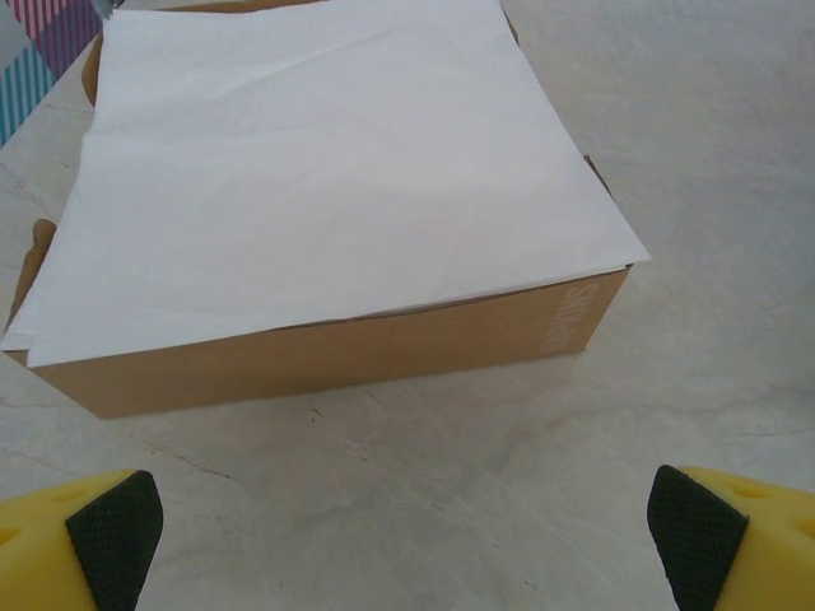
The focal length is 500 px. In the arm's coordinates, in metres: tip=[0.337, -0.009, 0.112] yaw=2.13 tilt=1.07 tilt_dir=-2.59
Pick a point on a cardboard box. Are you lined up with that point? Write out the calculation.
Cardboard box: pixel (333, 350)
Where the gripper would land if lowered vertically: (401, 570)
Offset right in the image ≈ -0.024 m
Offset up in the image ≈ 0.065 m
Image right, in the arm's axes = (cos(yaw), sin(yaw)) = (cos(2.13), sin(2.13)) = (-0.531, 0.848)
Image up, in the arm's axes = (-sin(yaw), cos(yaw)) = (-0.848, -0.531)
Move = offset right × image right + offset up × image up = -0.024 × (-0.531, 0.848) + 0.065 × (-0.848, -0.531) = (-0.042, -0.055) m
New position = tip + move = (0.337, -0.009) + (-0.042, -0.055) = (0.295, -0.064) m
Length of the move = √((-0.042)² + (-0.055)²) = 0.069 m
Lined up (within 0.02 m)? 0.069 ≥ 0.02, so no
